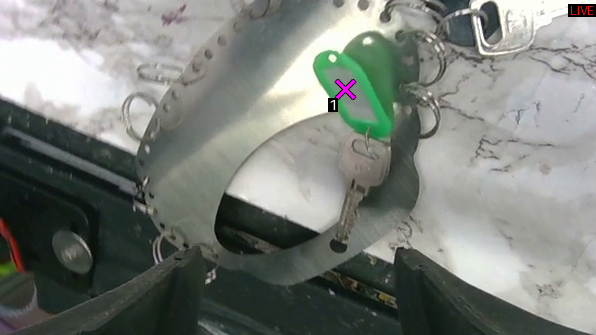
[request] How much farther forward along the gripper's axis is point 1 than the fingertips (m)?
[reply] 0.058 metres
